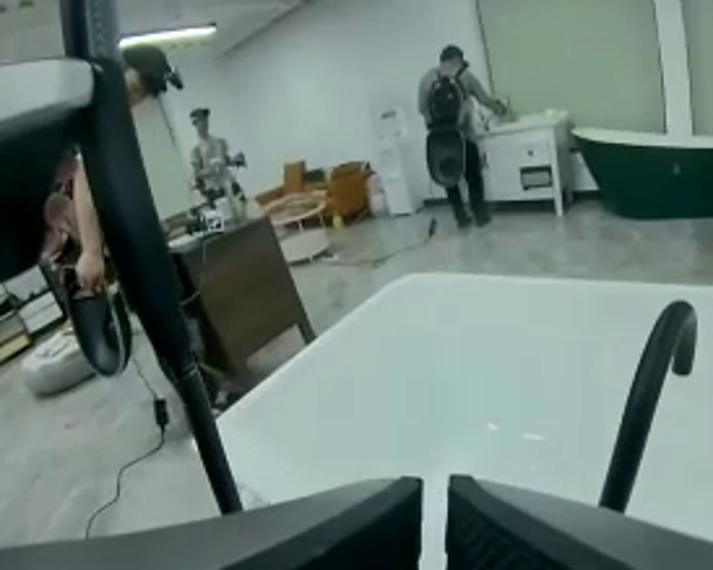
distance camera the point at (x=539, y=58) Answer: Close to 114.8 inches.
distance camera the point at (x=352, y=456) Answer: Close to 35.6 inches.
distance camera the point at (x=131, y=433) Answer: Close to 74.7 inches.
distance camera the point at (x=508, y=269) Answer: Close to 91.3 inches.
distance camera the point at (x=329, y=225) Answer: Close to 180.0 inches.
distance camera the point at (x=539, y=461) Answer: Close to 36.4 inches.
